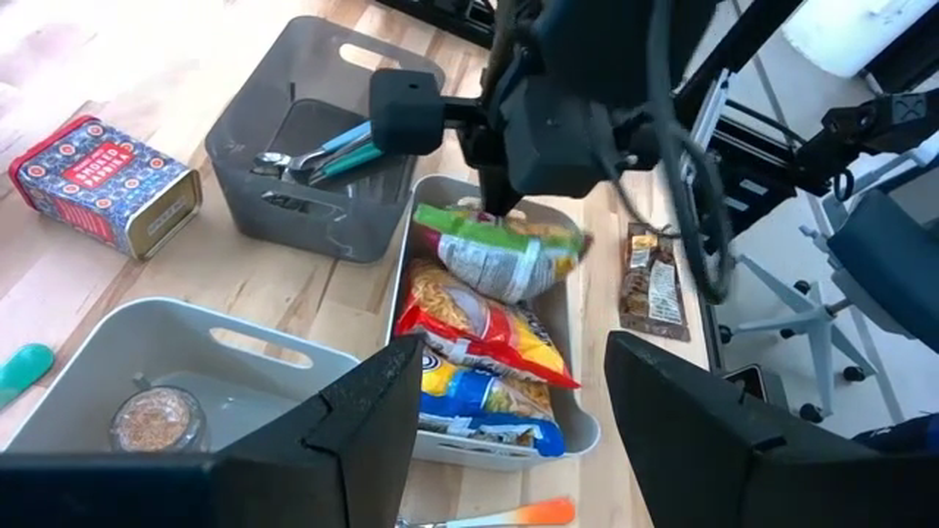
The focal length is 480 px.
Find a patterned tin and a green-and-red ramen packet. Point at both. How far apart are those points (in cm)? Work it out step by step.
Patterned tin: at (103, 169), depth ≈ 30.8 cm
Green-and-red ramen packet: at (502, 255), depth ≈ 30.3 cm
Gap in the image plane ≈ 26.7 cm
Depth gap = 30.8 - 30.3 = 0.5 cm
Distance = √(gap in the image plane² + depth gap²) = √(26.7² + 0.5²) = 26.7 cm
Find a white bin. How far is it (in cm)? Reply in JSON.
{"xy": [586, 430], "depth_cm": 30.1}
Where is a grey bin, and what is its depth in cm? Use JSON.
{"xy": [316, 140], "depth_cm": 44.1}
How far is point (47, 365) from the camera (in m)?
0.272
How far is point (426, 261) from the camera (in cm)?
33.1
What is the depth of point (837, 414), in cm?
166.8
